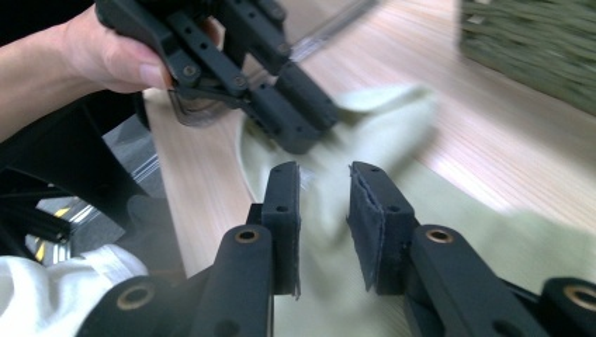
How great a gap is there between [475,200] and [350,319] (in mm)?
73

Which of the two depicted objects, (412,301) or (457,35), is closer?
(412,301)

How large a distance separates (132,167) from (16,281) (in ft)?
4.075

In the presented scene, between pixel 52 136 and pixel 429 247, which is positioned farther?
pixel 52 136

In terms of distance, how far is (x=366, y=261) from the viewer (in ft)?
0.263

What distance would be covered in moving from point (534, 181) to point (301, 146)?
10.1cm

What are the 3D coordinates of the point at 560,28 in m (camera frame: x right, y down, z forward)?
(0.104, -0.055, 0.120)

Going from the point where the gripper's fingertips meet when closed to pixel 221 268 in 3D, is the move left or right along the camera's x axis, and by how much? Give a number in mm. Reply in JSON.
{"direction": "left", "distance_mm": 23}

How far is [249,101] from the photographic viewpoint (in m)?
0.154

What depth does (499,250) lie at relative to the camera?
11.7cm

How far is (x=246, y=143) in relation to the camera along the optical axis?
18.8 cm

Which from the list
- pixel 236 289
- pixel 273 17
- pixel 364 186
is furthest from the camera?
pixel 273 17

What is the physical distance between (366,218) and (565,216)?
0.295 ft

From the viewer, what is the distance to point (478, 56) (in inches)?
6.49

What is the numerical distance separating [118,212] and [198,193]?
0.312 metres

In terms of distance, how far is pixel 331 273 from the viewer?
5.32 inches

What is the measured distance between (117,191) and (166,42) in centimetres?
35.1

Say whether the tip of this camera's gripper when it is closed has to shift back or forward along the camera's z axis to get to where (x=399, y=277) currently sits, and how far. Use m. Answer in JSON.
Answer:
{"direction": "back", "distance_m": 0.040}

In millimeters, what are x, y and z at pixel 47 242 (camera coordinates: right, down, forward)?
(-1103, 331, 1335)

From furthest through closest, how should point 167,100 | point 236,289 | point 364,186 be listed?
point 167,100, point 364,186, point 236,289

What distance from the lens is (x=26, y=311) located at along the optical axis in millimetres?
219

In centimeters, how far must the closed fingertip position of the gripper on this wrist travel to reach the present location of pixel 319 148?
6.2

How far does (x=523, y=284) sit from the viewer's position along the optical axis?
109 millimetres

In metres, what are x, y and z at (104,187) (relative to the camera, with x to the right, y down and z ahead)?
(-0.258, 0.027, 0.407)

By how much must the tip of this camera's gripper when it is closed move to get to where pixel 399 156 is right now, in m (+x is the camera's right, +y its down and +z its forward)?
(0.041, -0.012, 0.035)

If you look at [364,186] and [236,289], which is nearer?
[236,289]

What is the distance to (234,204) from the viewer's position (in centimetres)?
18.3
